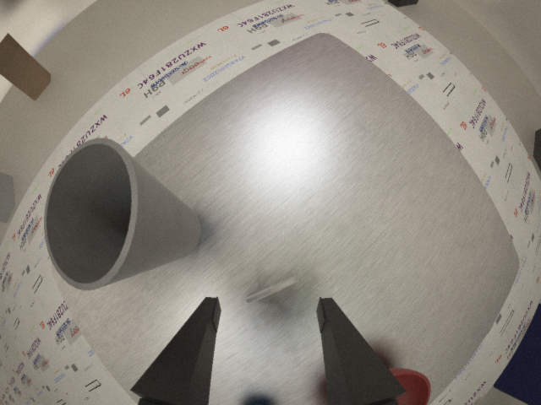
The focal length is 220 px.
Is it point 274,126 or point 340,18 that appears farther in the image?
point 340,18

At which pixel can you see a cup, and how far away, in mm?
[104,215], 114 mm

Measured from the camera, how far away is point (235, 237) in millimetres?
171

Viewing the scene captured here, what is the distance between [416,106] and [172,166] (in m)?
0.267

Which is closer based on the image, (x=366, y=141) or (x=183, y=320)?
(x=183, y=320)

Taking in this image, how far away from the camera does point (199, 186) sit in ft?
0.589

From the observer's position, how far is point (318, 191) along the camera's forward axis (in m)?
0.177

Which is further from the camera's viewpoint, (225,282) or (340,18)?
(340,18)

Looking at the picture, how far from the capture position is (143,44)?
1149 millimetres

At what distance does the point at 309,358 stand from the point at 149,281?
15.3 centimetres

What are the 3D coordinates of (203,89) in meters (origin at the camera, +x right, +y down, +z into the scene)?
(-0.070, -0.119, 0.201)

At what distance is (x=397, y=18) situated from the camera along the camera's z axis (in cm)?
23.5

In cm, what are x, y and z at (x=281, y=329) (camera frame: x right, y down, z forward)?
(0.8, 10.2, 15.5)

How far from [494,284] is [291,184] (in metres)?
0.280

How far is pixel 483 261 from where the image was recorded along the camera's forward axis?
0.159 m

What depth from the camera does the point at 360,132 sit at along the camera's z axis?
188 mm

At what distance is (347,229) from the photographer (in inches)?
6.71

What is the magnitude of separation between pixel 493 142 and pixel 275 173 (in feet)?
1.053
